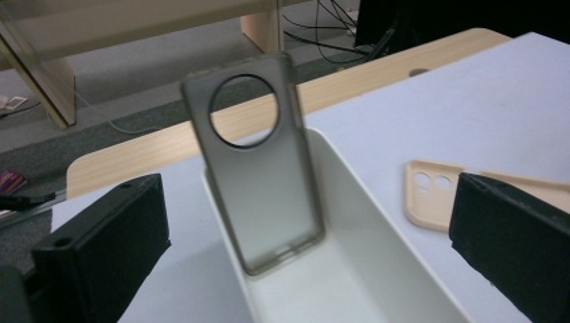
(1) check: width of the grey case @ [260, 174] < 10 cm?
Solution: yes
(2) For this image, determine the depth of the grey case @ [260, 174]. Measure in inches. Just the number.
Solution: 8.7
